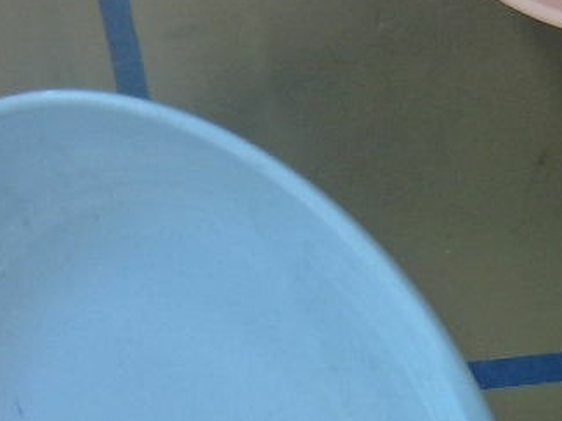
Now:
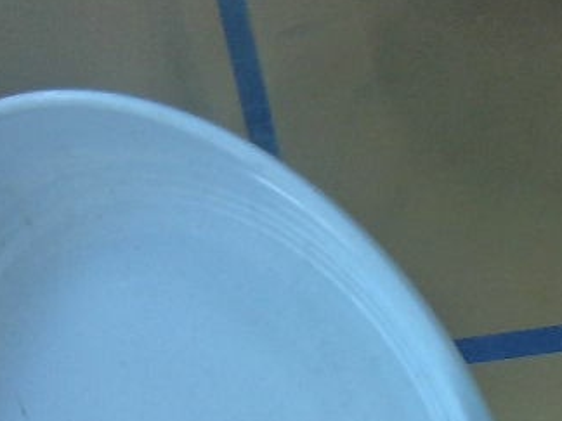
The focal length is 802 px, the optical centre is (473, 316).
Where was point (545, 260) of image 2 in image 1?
[450, 290]
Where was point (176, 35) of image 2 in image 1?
[52, 32]
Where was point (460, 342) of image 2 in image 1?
hidden
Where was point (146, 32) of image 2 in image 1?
[21, 28]
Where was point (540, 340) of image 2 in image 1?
hidden
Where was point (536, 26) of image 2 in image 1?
[443, 36]
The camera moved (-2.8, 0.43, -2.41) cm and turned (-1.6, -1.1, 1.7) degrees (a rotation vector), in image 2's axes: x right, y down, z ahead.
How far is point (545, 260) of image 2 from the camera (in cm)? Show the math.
Match in image 1: (450, 290)
Lens distortion: small
With the camera's turn undone = (450, 290) rotated by (1.6, 1.1, -1.7) degrees = (464, 268)
Parallax in x = 464 - 545 = -81 px
Pixels from centre = 464 - 473 = -9 px
Depth = (focal length * move right - pixels from centre * move ahead) / parallax = (802 * (-2.8) - (-9) * (-2.41)) / (-81) = (-2245.6 - 21.69) / (-81) = -2267.29 / (-81) = 28.0 cm
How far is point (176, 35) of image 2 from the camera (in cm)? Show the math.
Match in image 1: (52, 32)
Lens distortion: small
With the camera's turn undone = (52, 32) rotated by (1.6, 1.1, -1.7) degrees = (59, 22)
Parallax in x = 59 - 176 = -117 px
Pixels from centre = 59 - 473 = -414 px
Depth = (focal length * move right - pixels from centre * move ahead) / parallax = (802 * (-2.8) - (-414) * (-2.41)) / (-117) = (-2245.6 - 997.74) / (-117) = -3243.34 / (-117) = 27.7 cm
